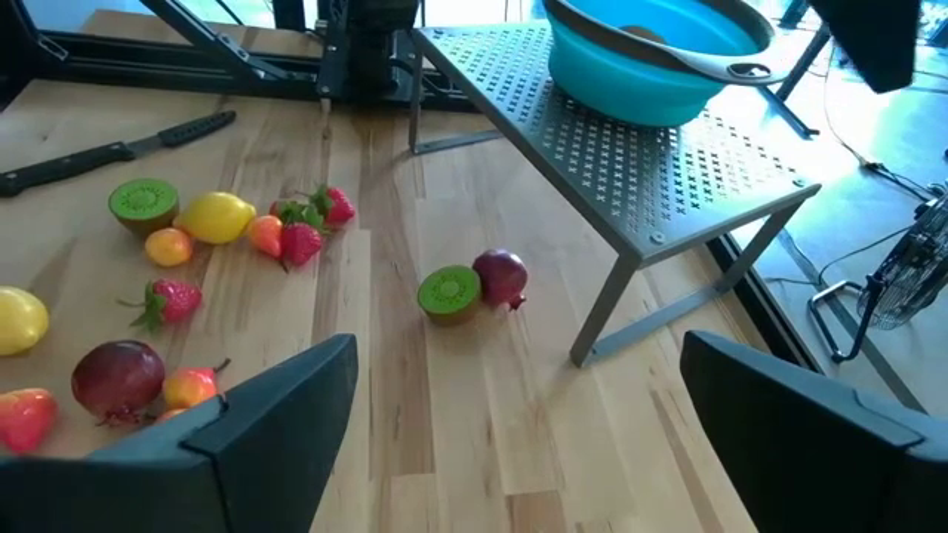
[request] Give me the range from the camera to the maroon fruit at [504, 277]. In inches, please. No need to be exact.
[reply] I'd say 16 in.
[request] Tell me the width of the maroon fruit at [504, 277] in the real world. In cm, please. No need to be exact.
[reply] Looks like 4 cm.
